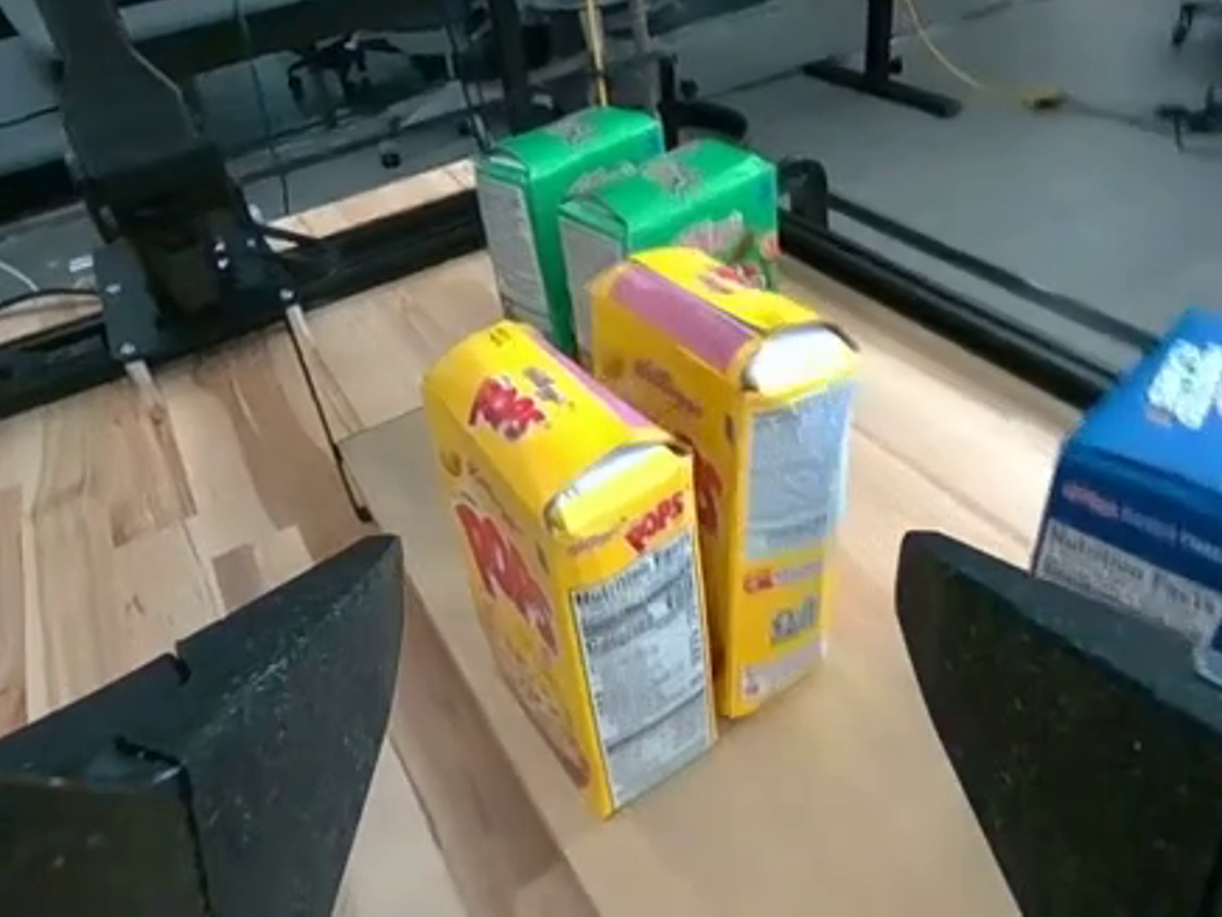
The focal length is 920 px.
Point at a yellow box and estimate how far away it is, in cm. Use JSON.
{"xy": [567, 478], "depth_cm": 20.1}
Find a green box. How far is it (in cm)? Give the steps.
Pixel: (592, 147)
Endpoints: (505, 306), (590, 111)
Apparent size = √((590 - 505)² + (306 - 111)²) = 213 px
Physical size ≈ 9.1 cm
Depth = focal length · physical size / apparent size = 920 · 9.1 / 213 = 39.3 cm
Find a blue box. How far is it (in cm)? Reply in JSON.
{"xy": [1203, 464], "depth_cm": 18.3}
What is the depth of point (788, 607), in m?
0.265
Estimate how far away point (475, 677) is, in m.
0.323
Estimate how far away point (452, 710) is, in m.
0.364
